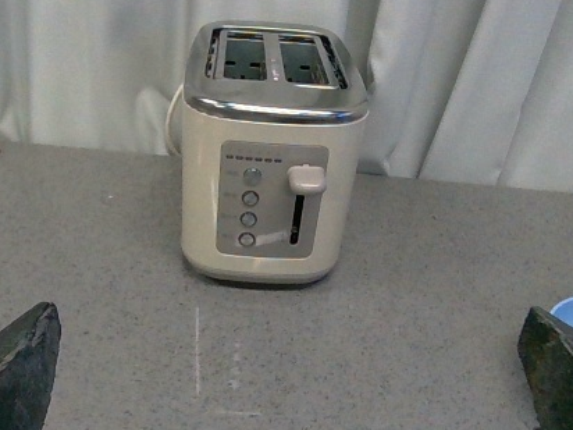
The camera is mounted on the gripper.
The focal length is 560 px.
- how far is pixel 85,107 from pixel 348,379 in real life
Use centimeters.
- 48.7 centimetres
- how far is pixel 255,156 from pixel 345,102 in real life
Use centimeters.
- 8.1 centimetres
- how far is pixel 349,285 from pixel 195,173 in real life
Use centimeters.
- 19.1 centimetres
- Which one's nearer, pixel 195,173 or pixel 85,107?
- Pixel 195,173
